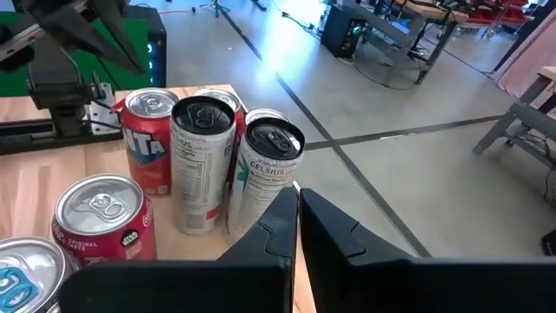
Comparing the spot at (x=182, y=103) with the spot at (x=78, y=114), the object at greater depth is the spot at (x=78, y=114).
The spot at (x=473, y=211) lies at roughly 1.92 metres from the camera.
Relative to the camera, the spot at (x=266, y=100) sits at a depth of 2.39 metres.
The distance from the camera to the spot at (x=364, y=65) is 3.38 metres.
The 3D distance between the spot at (x=168, y=27) and the spot at (x=182, y=103) comes to 3.27 metres.
The z-distance from the camera to the spot at (x=168, y=27) is 3.04 metres.
